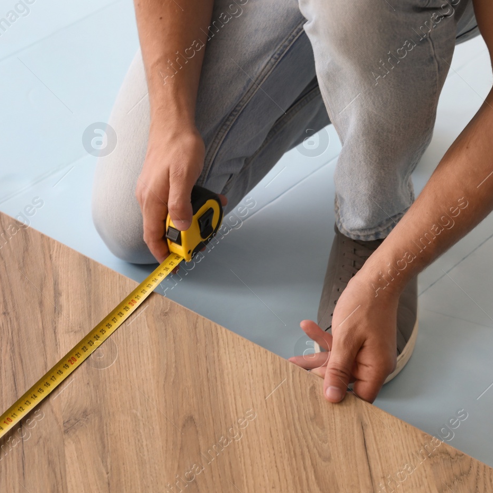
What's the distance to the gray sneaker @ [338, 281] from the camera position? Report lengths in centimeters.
85.7 centimeters.
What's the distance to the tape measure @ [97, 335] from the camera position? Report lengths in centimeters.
66.3 centimeters.
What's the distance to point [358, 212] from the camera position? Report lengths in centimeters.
84.3 centimeters.
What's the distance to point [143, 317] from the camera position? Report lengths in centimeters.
67.2 centimeters.
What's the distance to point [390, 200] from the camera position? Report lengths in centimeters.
82.6 centimeters.
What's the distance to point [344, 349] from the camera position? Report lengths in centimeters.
66.0 centimeters.
